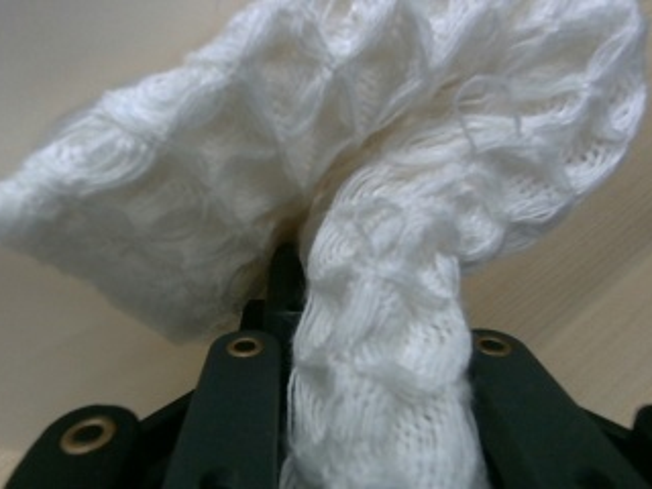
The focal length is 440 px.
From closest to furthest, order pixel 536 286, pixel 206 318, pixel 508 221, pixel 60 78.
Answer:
pixel 508 221 < pixel 206 318 < pixel 536 286 < pixel 60 78

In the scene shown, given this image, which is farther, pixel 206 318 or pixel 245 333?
pixel 206 318

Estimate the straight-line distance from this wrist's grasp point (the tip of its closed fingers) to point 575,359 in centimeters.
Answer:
10.3

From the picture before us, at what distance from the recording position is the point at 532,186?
8.6cm

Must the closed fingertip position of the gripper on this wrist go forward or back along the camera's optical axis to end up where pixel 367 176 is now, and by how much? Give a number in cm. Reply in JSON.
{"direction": "back", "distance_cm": 3.2}

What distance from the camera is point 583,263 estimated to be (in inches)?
7.22

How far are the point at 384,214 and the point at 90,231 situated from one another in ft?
0.173

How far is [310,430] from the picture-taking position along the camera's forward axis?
64mm

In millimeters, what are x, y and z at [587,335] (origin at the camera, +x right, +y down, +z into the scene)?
(96, 33, 167)

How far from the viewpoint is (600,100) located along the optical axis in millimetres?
87

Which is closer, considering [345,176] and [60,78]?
[345,176]

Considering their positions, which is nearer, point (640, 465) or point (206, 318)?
point (640, 465)

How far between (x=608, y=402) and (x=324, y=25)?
0.501 feet

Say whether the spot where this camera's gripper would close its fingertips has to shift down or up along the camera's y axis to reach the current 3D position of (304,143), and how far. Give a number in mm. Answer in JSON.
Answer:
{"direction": "up", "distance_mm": 26}

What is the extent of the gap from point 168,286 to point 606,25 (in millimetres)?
100

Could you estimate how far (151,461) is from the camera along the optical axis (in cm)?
6.4

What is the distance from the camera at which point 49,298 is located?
186 mm

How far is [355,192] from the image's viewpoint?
3.16 inches

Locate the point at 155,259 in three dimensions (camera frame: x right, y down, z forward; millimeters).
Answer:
(-34, 3, 87)

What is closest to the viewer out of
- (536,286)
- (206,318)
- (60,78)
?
(206,318)

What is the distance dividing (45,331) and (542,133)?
0.192m

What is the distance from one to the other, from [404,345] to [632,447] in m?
0.034

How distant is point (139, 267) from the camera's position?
0.287ft

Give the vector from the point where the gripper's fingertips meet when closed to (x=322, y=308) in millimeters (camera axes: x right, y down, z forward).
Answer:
(-5, 3, -41)

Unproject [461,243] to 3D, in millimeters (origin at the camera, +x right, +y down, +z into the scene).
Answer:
(24, 0, 80)

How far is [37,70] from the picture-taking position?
238 mm

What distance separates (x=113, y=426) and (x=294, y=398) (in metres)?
0.026
